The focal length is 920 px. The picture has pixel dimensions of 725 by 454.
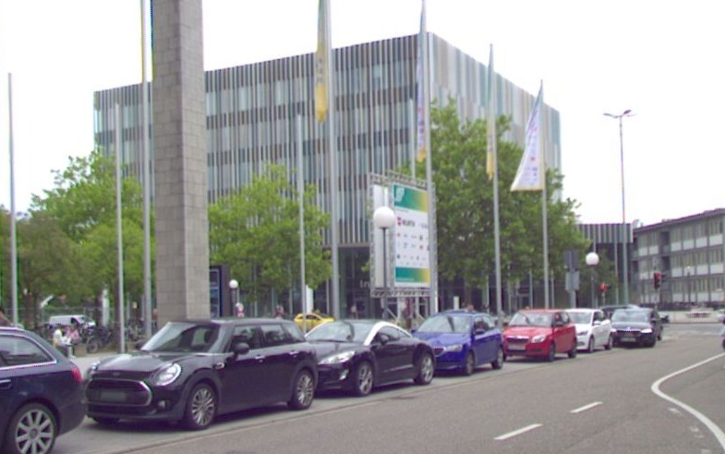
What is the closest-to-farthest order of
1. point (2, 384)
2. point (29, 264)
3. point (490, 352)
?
point (2, 384)
point (490, 352)
point (29, 264)

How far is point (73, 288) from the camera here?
39419 millimetres

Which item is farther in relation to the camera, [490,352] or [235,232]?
[235,232]

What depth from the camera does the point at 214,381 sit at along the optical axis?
1249cm

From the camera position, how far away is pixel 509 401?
15.7 metres

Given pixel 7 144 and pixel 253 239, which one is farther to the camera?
pixel 253 239

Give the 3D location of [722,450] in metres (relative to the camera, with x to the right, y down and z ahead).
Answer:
(3.75, 2.26, 9.41)

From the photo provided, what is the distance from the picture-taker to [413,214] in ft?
94.3

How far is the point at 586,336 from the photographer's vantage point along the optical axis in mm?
31022

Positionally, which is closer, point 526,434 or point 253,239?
point 526,434

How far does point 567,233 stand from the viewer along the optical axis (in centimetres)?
4897

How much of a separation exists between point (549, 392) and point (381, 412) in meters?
4.06

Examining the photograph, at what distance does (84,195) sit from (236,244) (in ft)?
35.5

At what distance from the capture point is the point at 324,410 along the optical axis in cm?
1500

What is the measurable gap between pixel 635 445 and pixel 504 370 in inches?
579

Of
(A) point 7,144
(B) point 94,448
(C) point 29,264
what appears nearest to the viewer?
(B) point 94,448

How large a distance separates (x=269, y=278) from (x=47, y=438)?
44.7m

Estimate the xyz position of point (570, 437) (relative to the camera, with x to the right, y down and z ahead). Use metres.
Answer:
(2.42, 2.38, 10.54)

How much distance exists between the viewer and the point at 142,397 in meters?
11.5

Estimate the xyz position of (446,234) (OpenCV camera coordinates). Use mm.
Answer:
(4377, 419, 47633)

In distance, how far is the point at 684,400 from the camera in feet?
47.7

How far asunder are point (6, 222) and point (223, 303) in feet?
71.8

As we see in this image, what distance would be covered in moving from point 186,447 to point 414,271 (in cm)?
1795
